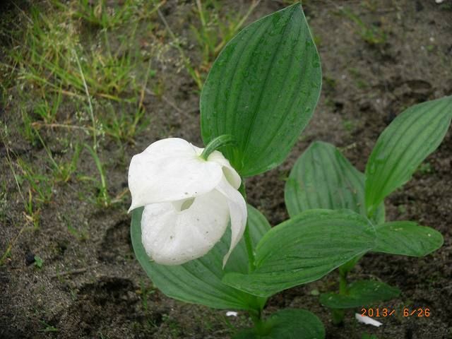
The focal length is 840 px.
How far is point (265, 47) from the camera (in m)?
0.64
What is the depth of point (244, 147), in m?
0.65
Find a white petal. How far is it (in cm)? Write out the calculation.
Position in the image: (170, 173)
Edge pixels: (128, 179), (220, 166)
Apparent size = √((220 − 128)² + (179 − 166)²) = 93 px
Real size ≈ 6.1 cm
Depth = focal length × real size / apparent size = 840 × 6.1 / 93 = 55.1 cm
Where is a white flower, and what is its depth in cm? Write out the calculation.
Position in the image: (185, 201)
Edge pixels: (154, 143), (223, 265)
Apparent size = √((223 − 154)² + (265 − 143)²) = 140 px
Real size ≈ 9.4 cm
Depth = focal length × real size / apparent size = 840 × 9.4 / 140 = 56.4 cm
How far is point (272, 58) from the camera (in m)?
0.64
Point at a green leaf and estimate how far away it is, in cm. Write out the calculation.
Position in the image: (263, 91)
Edge pixels: (236, 169), (292, 5)
Apparent size = √((292 − 236)² + (169 − 5)²) = 173 px
Real size ≈ 13.3 cm
Depth = focal length × real size / apparent size = 840 × 13.3 / 173 = 64.6 cm
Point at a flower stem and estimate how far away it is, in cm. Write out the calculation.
Position in the image: (248, 234)
Edge pixels: (241, 179), (251, 271)
Apparent size = √((251 − 241)² + (271 − 179)²) = 93 px
Real size ≈ 7.5 cm
Depth = focal length × real size / apparent size = 840 × 7.5 / 93 = 67.7 cm
